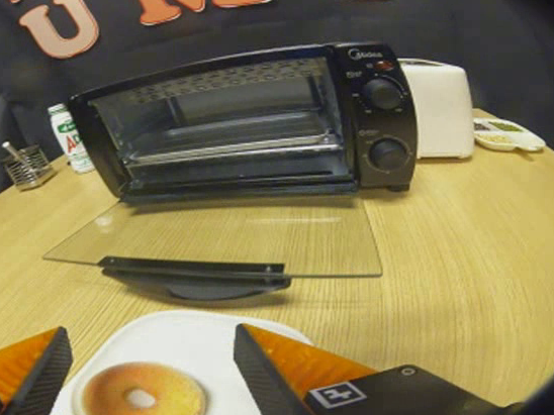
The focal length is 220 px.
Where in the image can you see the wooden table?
[484, 276]

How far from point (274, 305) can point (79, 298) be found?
0.235 metres

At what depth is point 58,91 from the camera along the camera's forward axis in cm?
42.4

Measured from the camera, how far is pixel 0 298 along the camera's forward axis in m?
0.086

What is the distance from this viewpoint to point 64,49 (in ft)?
1.249

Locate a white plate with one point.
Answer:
(191, 337)

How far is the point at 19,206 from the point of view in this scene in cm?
23.1

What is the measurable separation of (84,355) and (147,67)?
2.985 ft

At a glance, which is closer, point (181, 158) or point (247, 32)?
point (181, 158)

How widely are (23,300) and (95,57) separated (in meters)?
0.889

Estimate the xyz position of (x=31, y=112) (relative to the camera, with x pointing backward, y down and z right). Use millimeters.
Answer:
(-343, -385, -786)

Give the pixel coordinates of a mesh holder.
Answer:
(27, 166)

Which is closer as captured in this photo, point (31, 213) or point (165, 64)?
point (31, 213)

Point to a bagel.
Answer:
(144,401)

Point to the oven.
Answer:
(247,120)

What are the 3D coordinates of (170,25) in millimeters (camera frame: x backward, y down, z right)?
(-576, -683, -258)

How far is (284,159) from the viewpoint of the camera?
46.3 cm

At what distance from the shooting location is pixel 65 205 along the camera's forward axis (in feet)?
0.946

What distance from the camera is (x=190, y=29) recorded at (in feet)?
2.015

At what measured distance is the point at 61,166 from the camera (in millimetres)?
437

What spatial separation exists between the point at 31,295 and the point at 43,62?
0.887 metres

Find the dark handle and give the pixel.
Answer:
(191, 272)

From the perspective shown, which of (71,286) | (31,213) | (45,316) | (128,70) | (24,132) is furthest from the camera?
(128,70)
